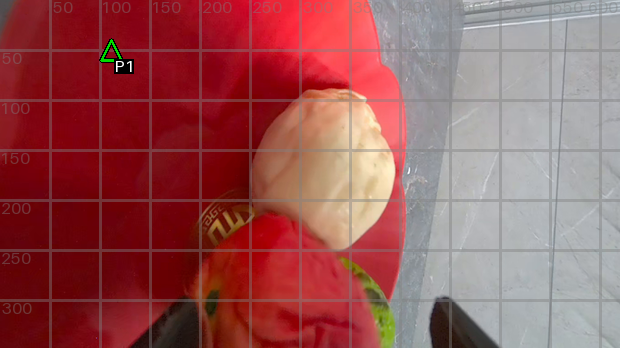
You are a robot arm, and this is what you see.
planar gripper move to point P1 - Left 4.9 cm, up 7.1 cm
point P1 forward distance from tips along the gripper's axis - 1.4 cm
